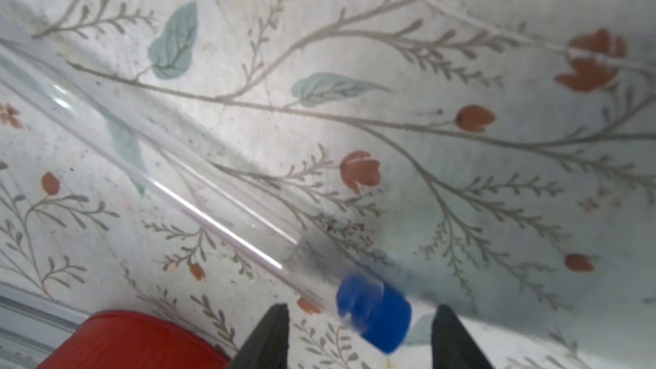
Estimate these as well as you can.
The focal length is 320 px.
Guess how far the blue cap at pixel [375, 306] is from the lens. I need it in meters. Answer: 0.092
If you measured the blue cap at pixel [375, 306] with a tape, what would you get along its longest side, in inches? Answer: 0.9
